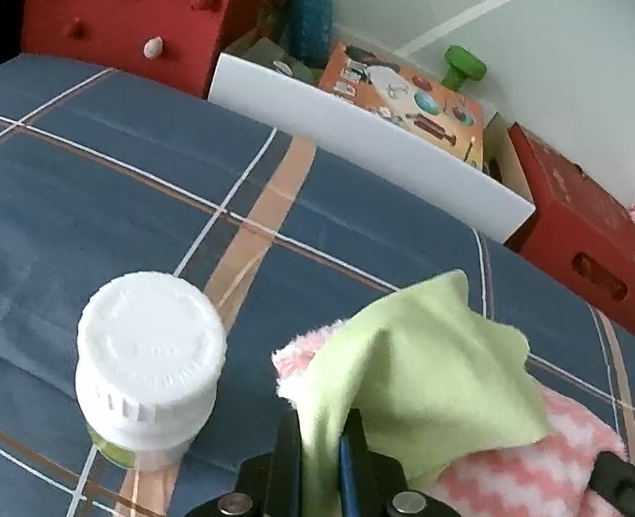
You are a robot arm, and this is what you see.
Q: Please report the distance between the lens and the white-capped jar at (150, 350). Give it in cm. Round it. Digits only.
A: 12
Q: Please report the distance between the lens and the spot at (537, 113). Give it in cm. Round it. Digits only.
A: 67
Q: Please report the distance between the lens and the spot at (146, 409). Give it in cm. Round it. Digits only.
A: 11
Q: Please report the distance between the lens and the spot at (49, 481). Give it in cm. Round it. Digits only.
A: 15
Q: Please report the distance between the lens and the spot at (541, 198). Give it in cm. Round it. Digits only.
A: 53
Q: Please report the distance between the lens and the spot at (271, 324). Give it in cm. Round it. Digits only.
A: 26
